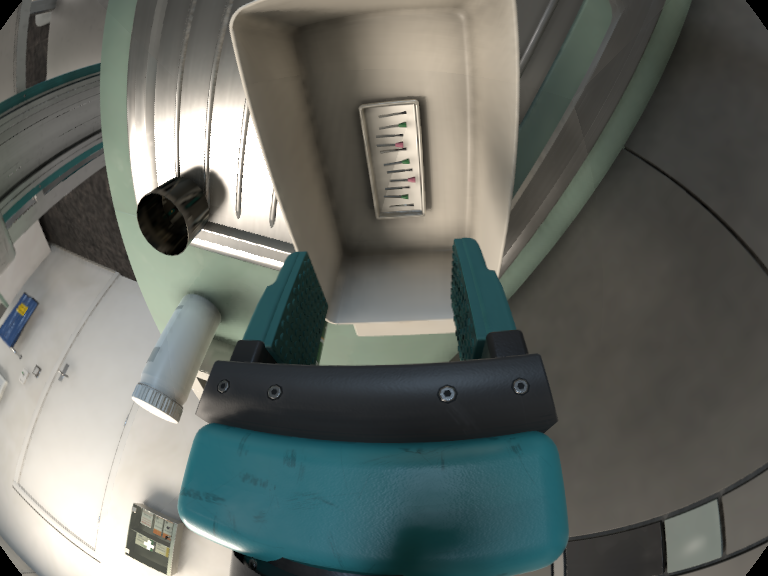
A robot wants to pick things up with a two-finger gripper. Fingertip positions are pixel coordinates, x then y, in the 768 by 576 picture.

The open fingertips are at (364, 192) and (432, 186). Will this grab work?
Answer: Yes

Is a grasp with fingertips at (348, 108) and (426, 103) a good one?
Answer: No

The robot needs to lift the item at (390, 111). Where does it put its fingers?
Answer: [[356, 164], [434, 158]]

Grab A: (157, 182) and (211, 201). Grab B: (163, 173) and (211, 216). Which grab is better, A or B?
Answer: B

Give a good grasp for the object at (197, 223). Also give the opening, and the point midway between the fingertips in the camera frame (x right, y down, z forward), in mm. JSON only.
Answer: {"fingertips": [[167, 171], [210, 226]], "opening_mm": 86, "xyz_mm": [-221, -100, 251]}

